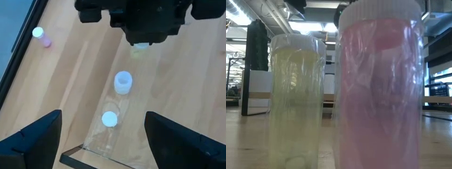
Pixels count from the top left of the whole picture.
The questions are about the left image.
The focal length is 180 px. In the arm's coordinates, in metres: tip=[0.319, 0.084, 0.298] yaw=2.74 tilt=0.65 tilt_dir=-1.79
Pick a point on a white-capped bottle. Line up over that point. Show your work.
White-capped bottle: at (109, 119)
Spot straight below the gripper: (111, 134)
Gap right in the picture ≈ -0.002 m
Gap up in the picture ≈ 0.022 m
Picture right, in the arm's axes = (cos(yaw), sin(yaw)) = (cos(2.74), sin(2.74)) = (-0.920, 0.391)
Picture up, in the arm's axes = (-sin(yaw), cos(yaw)) = (-0.391, -0.920)
Move = gap right × picture right + gap up × picture up = -0.002 × (-0.920, 0.391) + 0.022 × (-0.391, -0.920) = (-0.007, -0.021) m
Goal = tip + move = (0.319, 0.084) + (-0.007, -0.021) = (0.312, 0.063) m
Distance to move = √((-0.007)² + (-0.021)²) = 0.022 m
Lined up before moving (within 0.02 m)? 0.022 ≥ 0.02, so no
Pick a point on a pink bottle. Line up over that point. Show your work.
Pink bottle: at (41, 37)
Spot straight below the gripper: (111, 134)
Gap right in the picture ≈ -0.160 m
Gap up in the picture ≈ 0.230 m
Picture right, in the arm's axes = (cos(yaw), sin(yaw)) = (cos(2.74), sin(2.74)) = (-0.920, 0.391)
Picture up, in the arm's axes = (-sin(yaw), cos(yaw)) = (-0.391, -0.920)
Move = gap right × picture right + gap up × picture up = -0.160 × (-0.920, 0.391) + 0.230 × (-0.391, -0.920) = (0.057, -0.274) m
Goal = tip + move = (0.319, 0.084) + (0.057, -0.274) = (0.376, -0.190) m
Distance to move = √(0.057² + (-0.274)²) = 0.280 m
Lined up before moving (within 0.02 m)? 0.280 ≥ 0.02, so no
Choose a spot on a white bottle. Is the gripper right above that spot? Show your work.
White bottle: at (122, 82)
Spot straight below the gripper: (111, 134)
Gap right in the picture ≈ 0.024 m
Gap up in the picture ≈ 0.089 m
Picture right, in the arm's axes = (cos(yaw), sin(yaw)) = (cos(2.74), sin(2.74)) = (-0.920, 0.391)
Picture up, in the arm's axes = (-sin(yaw), cos(yaw)) = (-0.391, -0.920)
Move = gap right × picture right + gap up × picture up = 0.024 × (-0.920, 0.391) + 0.089 × (-0.391, -0.920) = (-0.057, -0.072) m
Goal = tip + move = (0.319, 0.084) + (-0.057, -0.072) = (0.262, 0.012) m
Distance to move = √((-0.057)² + (-0.072)²) = 0.092 m
Lined up (within 0.02 m)? 0.092 ≥ 0.02, so no
